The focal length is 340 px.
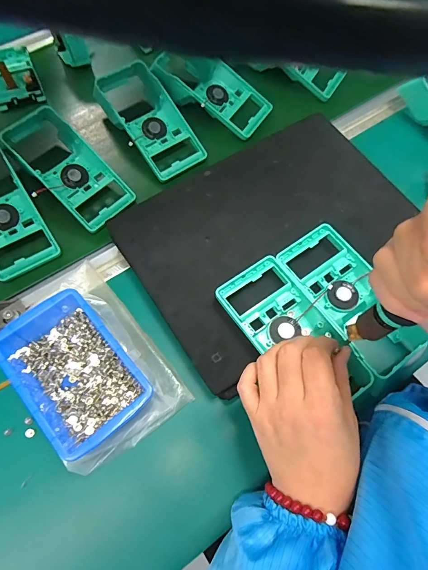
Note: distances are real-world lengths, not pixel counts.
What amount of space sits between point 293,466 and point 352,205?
1.085 feet

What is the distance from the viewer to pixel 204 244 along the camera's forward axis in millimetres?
403

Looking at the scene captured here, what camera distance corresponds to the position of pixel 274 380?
26.0 centimetres

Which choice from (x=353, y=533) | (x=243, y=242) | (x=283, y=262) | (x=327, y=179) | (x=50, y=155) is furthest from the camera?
(x=50, y=155)

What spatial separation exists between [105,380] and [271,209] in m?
0.281

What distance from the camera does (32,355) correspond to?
0.353 metres

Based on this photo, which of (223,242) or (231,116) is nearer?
(223,242)

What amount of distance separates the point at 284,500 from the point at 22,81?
0.644 m

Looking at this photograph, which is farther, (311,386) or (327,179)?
(327,179)

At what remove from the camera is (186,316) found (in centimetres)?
35.7

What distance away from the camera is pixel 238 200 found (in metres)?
0.430

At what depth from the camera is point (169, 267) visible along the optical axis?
38.0cm

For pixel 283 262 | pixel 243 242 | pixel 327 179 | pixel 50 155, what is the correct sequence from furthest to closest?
1. pixel 50 155
2. pixel 327 179
3. pixel 243 242
4. pixel 283 262

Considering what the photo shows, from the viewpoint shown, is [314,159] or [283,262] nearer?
[283,262]

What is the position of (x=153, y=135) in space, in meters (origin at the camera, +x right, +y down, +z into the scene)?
(-0.085, -0.210, 0.498)

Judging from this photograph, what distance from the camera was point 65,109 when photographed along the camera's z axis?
0.599m

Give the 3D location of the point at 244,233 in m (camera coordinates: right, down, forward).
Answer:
(0.037, -0.062, 0.417)

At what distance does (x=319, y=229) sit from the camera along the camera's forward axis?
0.397 metres

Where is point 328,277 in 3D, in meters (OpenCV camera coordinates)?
(0.129, -0.008, 0.382)

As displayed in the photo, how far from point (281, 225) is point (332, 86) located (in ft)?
0.958

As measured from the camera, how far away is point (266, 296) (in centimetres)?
37.0

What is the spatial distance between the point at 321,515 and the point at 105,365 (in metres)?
0.246

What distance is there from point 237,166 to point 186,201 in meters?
0.086
